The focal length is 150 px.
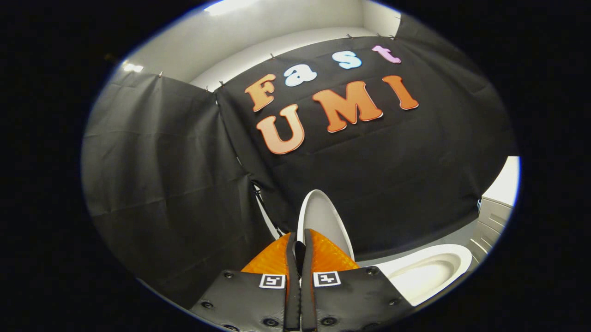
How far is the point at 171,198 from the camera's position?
0.564 metres

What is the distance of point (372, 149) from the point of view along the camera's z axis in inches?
34.25

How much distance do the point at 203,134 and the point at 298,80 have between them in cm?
83.9

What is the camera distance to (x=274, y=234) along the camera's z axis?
48.18 inches

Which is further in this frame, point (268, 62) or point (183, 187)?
point (268, 62)

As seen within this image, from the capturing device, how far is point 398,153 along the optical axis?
81.5 cm

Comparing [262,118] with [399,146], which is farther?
[262,118]

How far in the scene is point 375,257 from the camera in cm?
100.3

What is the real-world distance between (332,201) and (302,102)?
82.9 cm

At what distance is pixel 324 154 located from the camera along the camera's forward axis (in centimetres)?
98.4

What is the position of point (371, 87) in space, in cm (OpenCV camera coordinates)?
(48.9, -65.9, 79.2)

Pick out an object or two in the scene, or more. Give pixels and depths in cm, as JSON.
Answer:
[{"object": "black cloth wall", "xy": [393, 174], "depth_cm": 84.7}]

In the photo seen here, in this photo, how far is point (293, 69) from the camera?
3.052ft

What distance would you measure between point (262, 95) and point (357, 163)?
3.048 ft

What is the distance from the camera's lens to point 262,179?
1.216m

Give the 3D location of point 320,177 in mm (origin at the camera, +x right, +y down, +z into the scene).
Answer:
(139, 45, 1036)

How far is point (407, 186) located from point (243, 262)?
123.6 cm

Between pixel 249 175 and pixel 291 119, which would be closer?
pixel 291 119
